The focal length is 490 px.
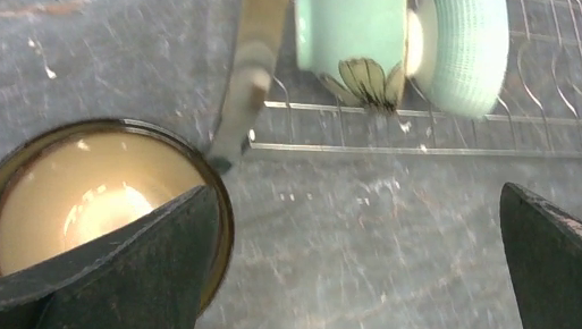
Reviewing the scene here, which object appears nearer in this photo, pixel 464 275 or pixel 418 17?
pixel 418 17

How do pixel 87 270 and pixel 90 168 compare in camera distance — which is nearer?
pixel 87 270

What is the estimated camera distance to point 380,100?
0.979 feet

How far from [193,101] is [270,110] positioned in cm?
5.7

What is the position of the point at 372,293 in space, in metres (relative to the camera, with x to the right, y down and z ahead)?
(0.063, 0.097, 0.373)

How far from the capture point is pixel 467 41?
299 millimetres

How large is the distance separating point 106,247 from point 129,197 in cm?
21.6

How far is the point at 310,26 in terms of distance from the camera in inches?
11.85

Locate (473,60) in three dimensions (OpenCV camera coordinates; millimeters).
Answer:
(118, -67, 301)

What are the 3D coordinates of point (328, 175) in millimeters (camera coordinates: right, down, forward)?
(30, 8, 385)

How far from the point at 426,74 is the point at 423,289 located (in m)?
0.171

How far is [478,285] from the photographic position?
39.6cm

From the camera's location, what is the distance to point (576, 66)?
48.4 cm

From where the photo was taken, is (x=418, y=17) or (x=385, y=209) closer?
(x=418, y=17)

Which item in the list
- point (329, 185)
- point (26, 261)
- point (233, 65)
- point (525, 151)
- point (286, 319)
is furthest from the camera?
point (525, 151)

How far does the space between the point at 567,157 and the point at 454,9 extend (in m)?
0.242

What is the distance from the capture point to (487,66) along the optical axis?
0.298 m

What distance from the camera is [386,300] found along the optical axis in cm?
37.5

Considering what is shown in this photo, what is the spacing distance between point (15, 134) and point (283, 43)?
0.196 meters

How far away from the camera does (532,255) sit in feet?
0.371

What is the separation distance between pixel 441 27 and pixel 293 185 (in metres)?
0.158

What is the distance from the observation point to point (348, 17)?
28.2 cm

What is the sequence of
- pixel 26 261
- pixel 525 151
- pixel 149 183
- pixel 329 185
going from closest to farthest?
pixel 26 261
pixel 149 183
pixel 329 185
pixel 525 151
